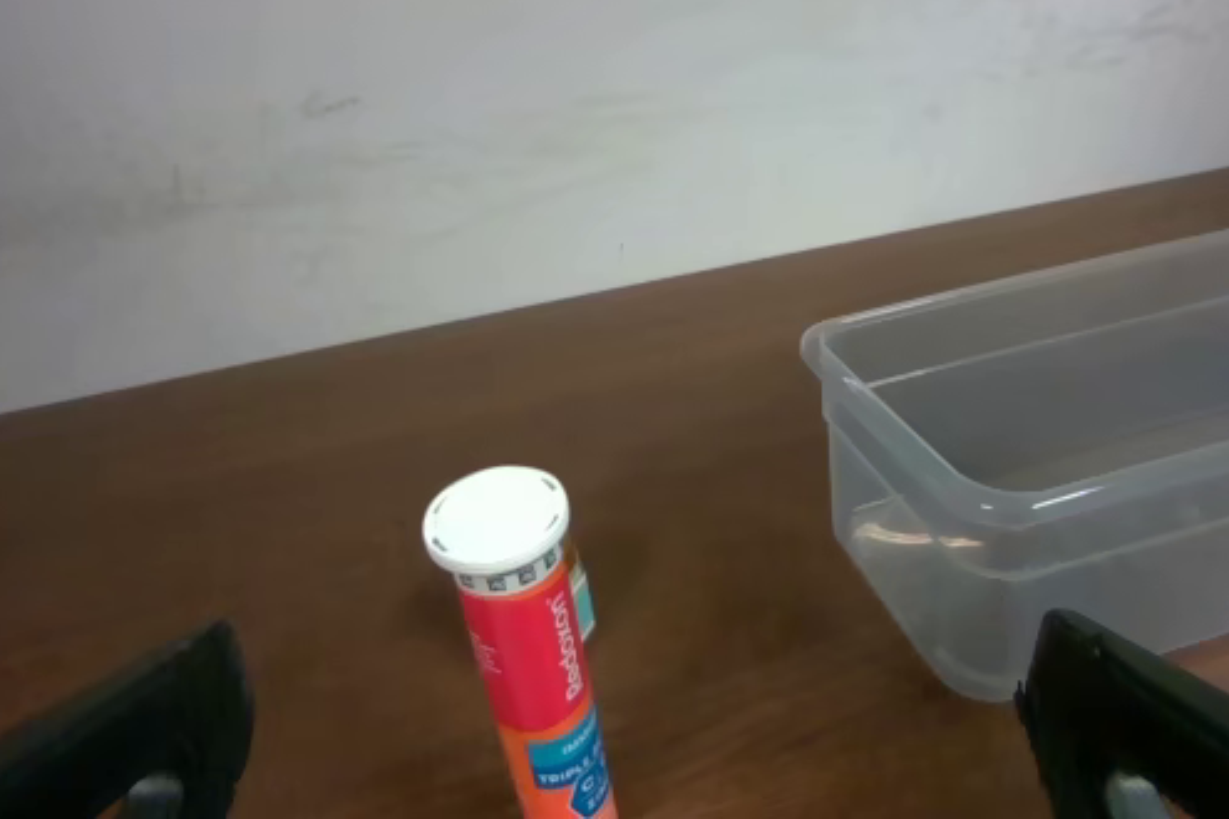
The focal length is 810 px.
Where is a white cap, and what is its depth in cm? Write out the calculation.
Position in the image: (497, 519)
Edges: (425, 544), (564, 498)
Size in pixels = √((564 - 425)² + (544 - 498)²) = 146 px
True size ≈ 3.2 cm
Depth = focal length · true size / size in pixels = 810 · 3.2 / 146 = 17.8 cm
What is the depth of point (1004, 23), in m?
0.63
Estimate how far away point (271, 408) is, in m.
0.54
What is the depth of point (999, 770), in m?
0.26
